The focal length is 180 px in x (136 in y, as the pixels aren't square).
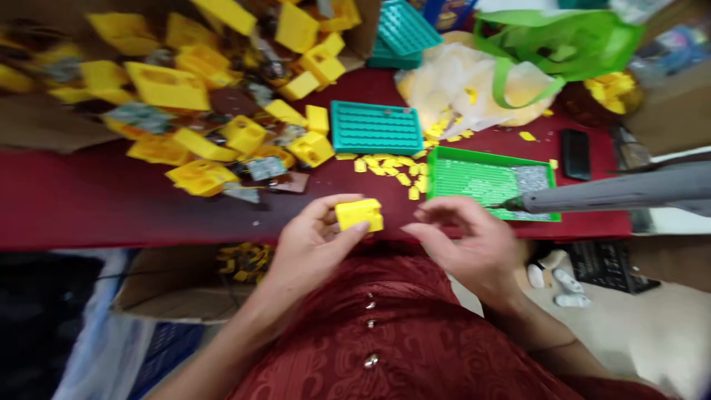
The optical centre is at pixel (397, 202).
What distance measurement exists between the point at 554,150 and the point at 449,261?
46.7 cm

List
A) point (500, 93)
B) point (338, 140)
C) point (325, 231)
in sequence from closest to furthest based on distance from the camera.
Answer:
1. point (325, 231)
2. point (338, 140)
3. point (500, 93)

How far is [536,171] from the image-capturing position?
1.117ft

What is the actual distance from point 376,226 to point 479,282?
112mm

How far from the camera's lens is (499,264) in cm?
13.2

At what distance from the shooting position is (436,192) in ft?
0.949

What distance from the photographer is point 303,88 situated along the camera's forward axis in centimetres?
23.8

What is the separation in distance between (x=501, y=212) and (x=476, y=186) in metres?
0.079

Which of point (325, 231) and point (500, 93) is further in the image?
point (500, 93)

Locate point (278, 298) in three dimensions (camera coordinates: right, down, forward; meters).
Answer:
(-0.091, 0.098, 0.137)

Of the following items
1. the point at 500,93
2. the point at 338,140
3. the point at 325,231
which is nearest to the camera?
the point at 325,231

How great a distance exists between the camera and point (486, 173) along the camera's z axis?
32.7 cm

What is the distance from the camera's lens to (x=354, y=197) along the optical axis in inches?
7.54

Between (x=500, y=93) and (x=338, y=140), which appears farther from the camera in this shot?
(x=500, y=93)

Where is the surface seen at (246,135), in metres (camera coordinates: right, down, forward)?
(-0.172, -0.100, 0.205)

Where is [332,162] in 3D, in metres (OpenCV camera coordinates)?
(-0.095, -0.077, 0.262)

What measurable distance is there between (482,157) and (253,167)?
32.6 centimetres

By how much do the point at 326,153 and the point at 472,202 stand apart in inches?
8.25

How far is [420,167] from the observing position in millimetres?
301

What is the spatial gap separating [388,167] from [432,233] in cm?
18.2

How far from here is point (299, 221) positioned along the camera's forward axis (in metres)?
0.158

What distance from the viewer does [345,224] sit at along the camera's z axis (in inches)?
7.19
